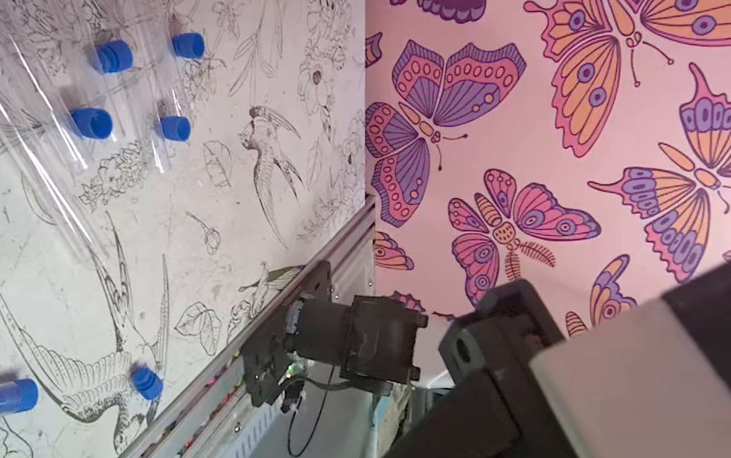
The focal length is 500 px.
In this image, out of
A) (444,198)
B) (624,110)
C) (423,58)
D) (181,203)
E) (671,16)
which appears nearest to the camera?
(181,203)

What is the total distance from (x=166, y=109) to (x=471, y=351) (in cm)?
27.0

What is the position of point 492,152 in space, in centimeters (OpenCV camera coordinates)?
(17.6, -10.2, 74.4)

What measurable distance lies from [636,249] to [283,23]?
1.811 ft

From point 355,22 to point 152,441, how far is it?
0.526m

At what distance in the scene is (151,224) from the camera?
33.6 centimetres

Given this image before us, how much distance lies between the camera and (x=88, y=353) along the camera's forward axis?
29.4 centimetres

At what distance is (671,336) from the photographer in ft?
0.274

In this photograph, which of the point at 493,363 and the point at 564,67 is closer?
the point at 493,363

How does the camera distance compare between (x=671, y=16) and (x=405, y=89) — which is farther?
(x=405, y=89)

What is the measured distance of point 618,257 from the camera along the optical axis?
0.738 meters

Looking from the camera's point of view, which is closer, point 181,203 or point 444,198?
point 181,203

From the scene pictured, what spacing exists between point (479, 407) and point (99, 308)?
0.248 meters

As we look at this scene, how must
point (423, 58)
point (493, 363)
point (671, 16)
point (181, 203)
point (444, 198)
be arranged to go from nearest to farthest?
point (493, 363)
point (181, 203)
point (671, 16)
point (423, 58)
point (444, 198)

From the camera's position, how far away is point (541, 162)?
728mm

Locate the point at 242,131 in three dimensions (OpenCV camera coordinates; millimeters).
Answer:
(-110, -80, 435)

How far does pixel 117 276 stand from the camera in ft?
1.018

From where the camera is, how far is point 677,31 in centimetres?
63.1

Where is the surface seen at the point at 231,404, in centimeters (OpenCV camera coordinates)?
(-12.8, 15.5, 46.2)

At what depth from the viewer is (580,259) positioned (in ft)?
2.482

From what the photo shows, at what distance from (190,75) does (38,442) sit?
244 mm

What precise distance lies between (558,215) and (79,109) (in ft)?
2.110

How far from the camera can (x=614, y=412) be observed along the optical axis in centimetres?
8.5
